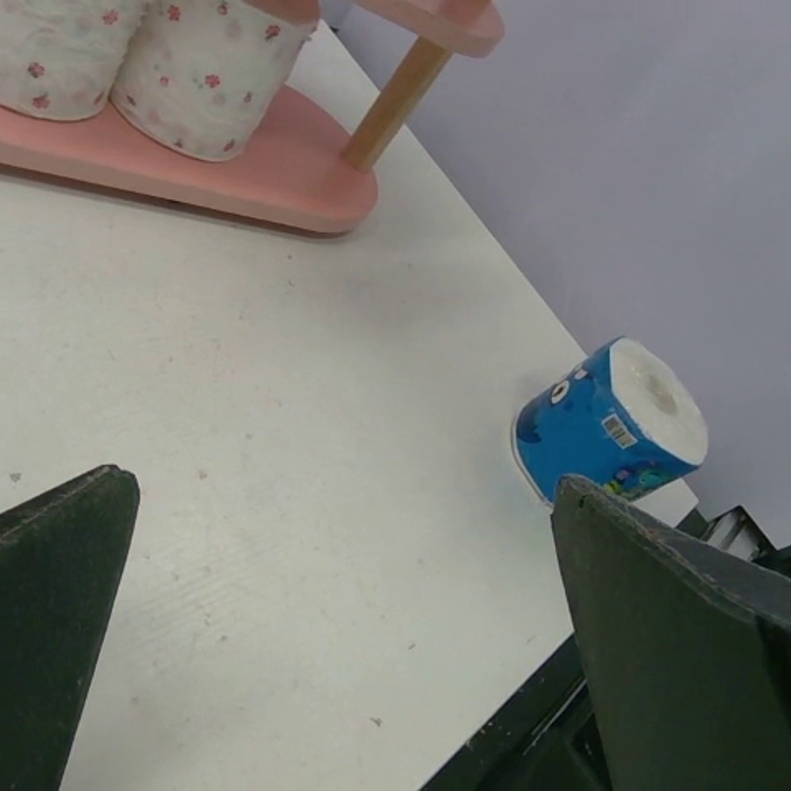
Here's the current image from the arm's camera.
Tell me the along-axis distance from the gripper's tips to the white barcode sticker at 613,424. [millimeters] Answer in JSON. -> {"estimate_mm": 221}
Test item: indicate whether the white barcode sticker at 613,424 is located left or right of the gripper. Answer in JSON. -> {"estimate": "right"}
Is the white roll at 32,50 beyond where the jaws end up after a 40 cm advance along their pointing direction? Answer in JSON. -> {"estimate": false}
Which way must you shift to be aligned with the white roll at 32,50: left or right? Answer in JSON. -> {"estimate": "left"}
